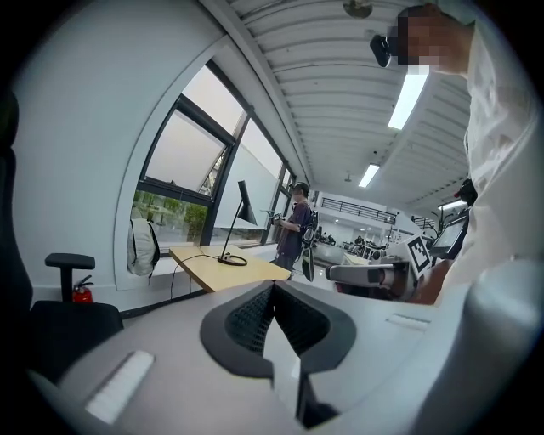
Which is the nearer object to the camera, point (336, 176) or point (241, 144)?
point (241, 144)

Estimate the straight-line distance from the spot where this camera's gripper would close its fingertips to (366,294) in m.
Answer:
0.176

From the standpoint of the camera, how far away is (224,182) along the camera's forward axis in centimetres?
153.4

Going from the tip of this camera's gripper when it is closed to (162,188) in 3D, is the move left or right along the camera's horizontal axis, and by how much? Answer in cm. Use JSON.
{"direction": "left", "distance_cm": 97.1}

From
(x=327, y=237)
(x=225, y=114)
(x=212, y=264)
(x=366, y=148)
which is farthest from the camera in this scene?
(x=327, y=237)

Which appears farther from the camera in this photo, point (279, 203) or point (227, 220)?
point (279, 203)

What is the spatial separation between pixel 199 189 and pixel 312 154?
8.712 ft

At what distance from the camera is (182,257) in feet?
2.002

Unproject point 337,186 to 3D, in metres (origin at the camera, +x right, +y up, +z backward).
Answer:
(2.282, 1.052, -4.146)

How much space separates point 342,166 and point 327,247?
257.0 centimetres

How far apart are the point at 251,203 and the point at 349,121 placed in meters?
2.183

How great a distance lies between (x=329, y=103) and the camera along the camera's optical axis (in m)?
1.397

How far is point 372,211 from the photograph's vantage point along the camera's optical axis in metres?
3.695

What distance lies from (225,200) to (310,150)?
2314mm

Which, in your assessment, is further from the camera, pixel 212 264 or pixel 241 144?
pixel 241 144

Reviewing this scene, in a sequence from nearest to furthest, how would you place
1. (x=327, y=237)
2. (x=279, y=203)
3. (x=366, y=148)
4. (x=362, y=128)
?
(x=362, y=128)
(x=366, y=148)
(x=279, y=203)
(x=327, y=237)

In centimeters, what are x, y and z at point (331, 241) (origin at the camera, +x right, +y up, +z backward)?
(207.5, -86.9, -414.7)

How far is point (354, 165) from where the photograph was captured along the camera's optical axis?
2.659 m

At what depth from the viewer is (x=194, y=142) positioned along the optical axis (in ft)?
3.947

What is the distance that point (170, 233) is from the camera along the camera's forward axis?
116.5cm

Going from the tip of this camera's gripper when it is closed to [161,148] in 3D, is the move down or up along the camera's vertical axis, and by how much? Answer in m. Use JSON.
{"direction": "up", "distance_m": 0.722}

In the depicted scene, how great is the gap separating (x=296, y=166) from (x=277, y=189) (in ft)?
2.917

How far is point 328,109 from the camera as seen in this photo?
59.44 inches

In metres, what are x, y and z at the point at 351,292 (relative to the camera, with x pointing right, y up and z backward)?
(0.133, -0.127, -0.175)

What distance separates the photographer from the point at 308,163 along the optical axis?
3.393 metres

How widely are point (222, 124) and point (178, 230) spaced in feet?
4.558

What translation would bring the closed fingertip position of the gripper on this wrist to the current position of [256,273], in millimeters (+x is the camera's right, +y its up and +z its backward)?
(-101, -290, -628)
